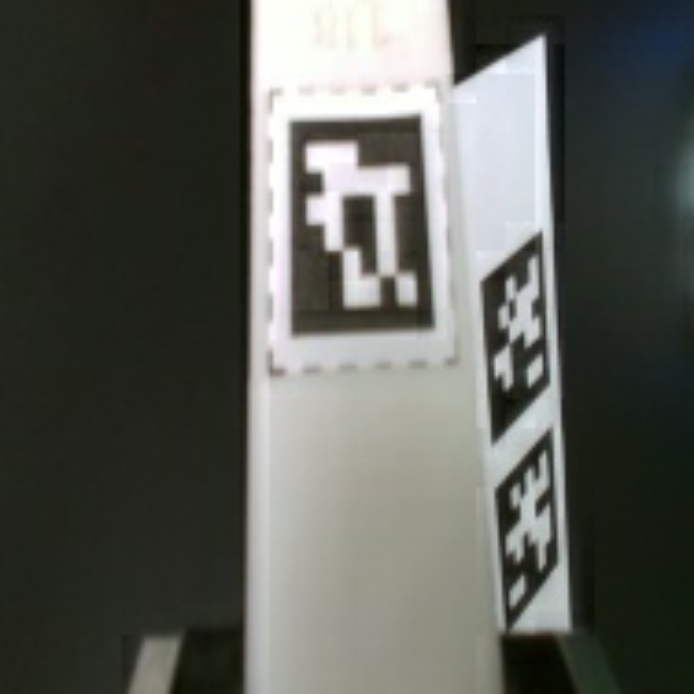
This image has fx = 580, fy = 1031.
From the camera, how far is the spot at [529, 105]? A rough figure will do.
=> 11 in
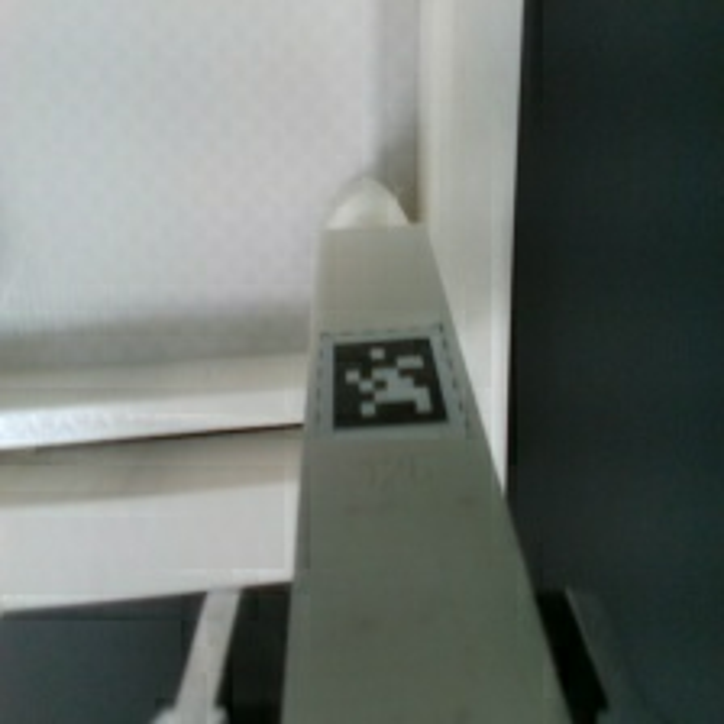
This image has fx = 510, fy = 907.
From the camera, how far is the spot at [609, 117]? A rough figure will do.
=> 7 in
